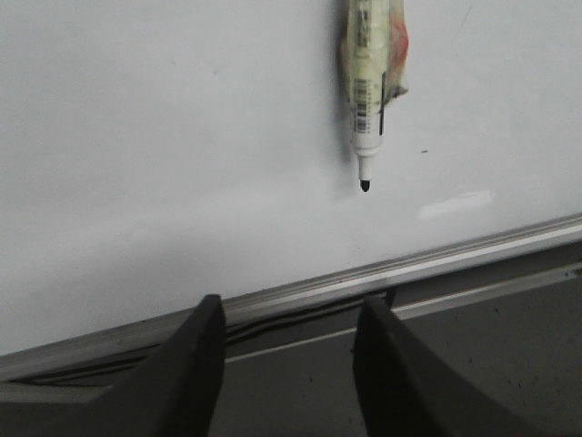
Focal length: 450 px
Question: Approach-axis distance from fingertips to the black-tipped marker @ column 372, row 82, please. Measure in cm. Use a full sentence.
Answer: Counting only the direction the gripper points, the black-tipped marker @ column 372, row 82 is ahead of the jaw tips by 10 centimetres.

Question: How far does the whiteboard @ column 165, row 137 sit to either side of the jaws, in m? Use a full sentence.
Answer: The side offset from the fingertips to the whiteboard @ column 165, row 137 works out to 0.06 metres left.

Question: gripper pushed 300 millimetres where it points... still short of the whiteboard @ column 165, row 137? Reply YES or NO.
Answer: NO

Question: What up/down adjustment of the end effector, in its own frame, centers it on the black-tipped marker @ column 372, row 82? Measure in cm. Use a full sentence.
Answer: The up/down offset of the black-tipped marker @ column 372, row 82 from the tool axis, in gripper coordinates, is 5 centimetres up.

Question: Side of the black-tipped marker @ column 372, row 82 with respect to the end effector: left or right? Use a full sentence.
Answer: From the hand's current position, the black-tipped marker @ column 372, row 82 is to the right.

